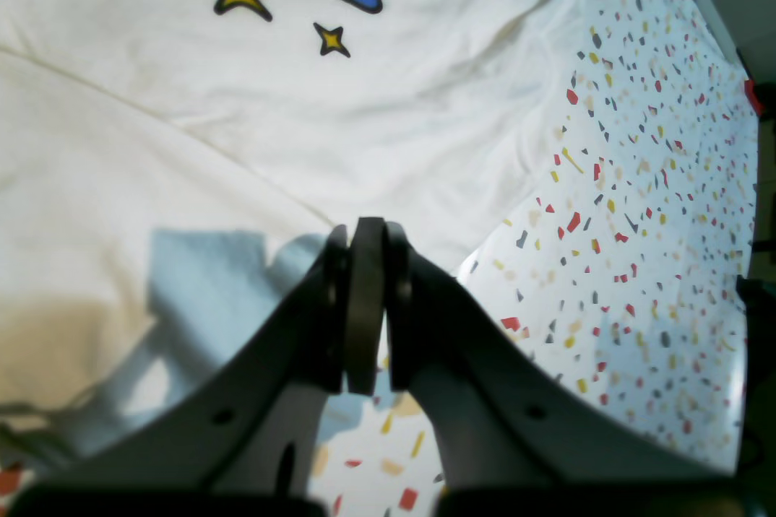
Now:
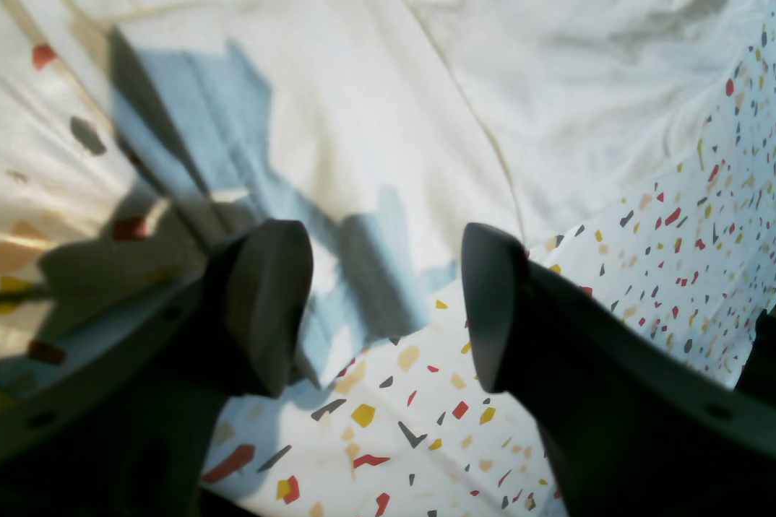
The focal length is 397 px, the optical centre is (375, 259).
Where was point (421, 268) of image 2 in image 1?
hidden
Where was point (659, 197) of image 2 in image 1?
[547, 209]
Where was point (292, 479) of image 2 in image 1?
out of view
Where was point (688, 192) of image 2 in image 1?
[578, 195]
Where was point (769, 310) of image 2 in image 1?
[744, 274]
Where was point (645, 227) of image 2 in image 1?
[548, 241]
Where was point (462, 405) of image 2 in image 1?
[408, 492]
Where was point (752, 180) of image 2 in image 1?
[646, 164]
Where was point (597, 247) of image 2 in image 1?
[502, 275]
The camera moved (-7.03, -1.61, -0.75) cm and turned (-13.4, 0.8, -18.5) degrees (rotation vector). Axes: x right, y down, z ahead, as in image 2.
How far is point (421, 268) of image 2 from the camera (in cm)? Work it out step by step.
In image 1: hidden, so can't triangulate
Estimated depth ≈ 19.1 cm
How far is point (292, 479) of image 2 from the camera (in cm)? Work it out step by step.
In image 1: out of view, so can't triangulate
Estimated depth ≈ 18.3 cm
